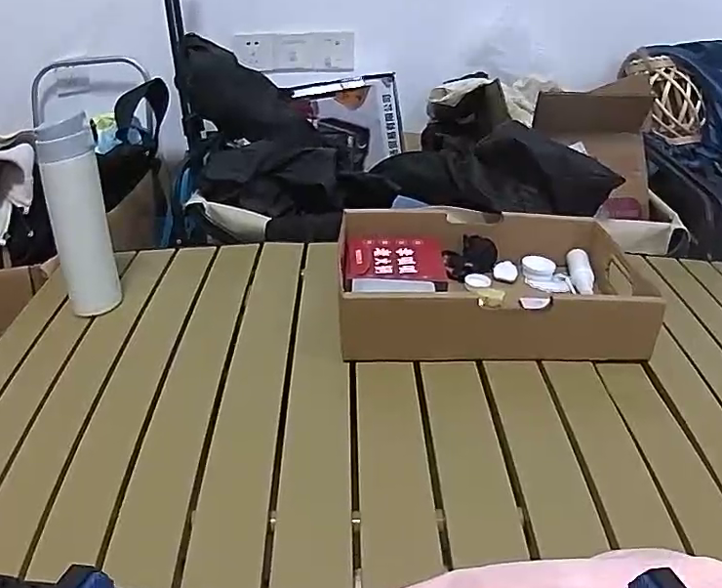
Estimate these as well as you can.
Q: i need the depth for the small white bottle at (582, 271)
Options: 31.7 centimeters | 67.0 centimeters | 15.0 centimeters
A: 67.0 centimeters
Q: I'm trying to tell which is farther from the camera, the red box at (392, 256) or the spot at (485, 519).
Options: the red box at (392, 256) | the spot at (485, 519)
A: the red box at (392, 256)
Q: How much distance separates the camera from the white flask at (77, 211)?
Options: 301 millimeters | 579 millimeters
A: 579 millimeters
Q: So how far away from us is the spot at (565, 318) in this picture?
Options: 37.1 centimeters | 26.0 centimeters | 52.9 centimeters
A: 52.9 centimeters
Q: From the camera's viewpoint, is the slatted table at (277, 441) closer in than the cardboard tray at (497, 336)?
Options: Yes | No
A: Yes
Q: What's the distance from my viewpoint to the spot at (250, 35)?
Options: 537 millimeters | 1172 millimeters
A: 1172 millimeters
